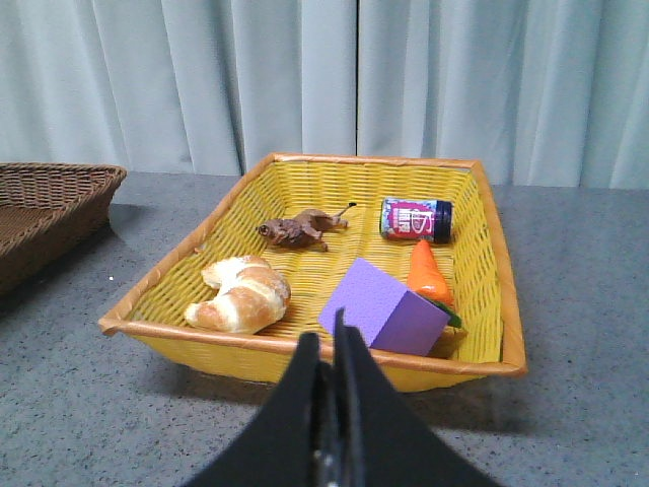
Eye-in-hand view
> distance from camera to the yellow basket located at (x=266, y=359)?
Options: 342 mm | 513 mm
342 mm
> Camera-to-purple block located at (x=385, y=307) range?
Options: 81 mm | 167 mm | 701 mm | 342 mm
342 mm
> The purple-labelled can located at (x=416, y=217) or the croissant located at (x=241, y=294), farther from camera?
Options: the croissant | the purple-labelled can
the purple-labelled can
